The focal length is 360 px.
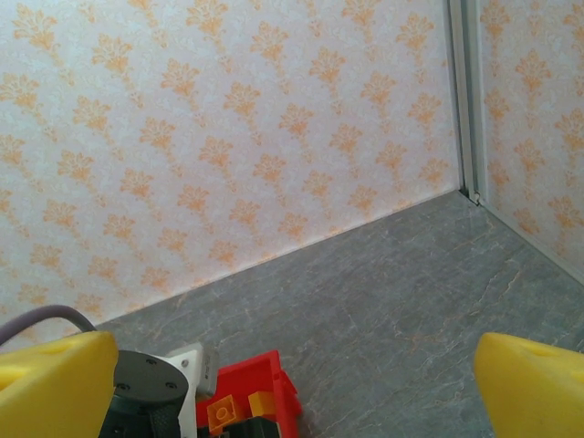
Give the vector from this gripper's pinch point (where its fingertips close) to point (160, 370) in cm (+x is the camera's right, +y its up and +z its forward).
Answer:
(-8.2, -5.8, 12.0)

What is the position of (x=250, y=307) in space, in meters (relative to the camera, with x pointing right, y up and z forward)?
(-0.075, -0.152, 0.589)

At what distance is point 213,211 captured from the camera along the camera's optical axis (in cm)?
64.1

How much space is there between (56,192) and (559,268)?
0.755m

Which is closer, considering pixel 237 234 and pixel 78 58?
pixel 78 58

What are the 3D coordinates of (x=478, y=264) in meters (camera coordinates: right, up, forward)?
(0.263, -0.069, 0.510)

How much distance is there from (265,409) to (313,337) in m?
0.126

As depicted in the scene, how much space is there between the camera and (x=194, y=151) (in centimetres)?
58.3

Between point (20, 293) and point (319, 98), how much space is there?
0.650 meters

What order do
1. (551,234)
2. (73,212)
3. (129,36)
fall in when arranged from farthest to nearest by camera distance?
(73,212) → (551,234) → (129,36)

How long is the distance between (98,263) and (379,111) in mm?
572

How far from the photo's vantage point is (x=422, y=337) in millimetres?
447

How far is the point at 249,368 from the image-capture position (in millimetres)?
406

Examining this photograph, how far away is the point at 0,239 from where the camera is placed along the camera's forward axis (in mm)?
602

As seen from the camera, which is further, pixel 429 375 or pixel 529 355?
pixel 429 375

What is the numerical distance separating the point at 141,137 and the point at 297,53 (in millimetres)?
273

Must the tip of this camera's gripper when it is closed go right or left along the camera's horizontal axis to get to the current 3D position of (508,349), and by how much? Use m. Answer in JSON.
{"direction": "right", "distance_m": 0.048}

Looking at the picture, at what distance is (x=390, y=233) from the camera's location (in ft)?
2.053

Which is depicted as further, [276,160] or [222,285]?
[222,285]

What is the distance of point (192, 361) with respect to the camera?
0.289 m

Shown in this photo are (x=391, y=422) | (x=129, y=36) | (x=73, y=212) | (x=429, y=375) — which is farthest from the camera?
(x=73, y=212)

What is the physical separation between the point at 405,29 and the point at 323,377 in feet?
1.690

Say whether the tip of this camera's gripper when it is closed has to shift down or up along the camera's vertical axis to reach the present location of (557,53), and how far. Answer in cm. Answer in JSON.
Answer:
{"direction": "up", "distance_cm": 22.4}

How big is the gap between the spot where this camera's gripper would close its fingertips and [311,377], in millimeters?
397

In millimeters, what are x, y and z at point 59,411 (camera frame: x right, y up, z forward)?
(-48, -40, 72)

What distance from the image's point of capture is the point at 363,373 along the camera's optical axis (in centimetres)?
43.4

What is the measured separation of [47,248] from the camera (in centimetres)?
62.3
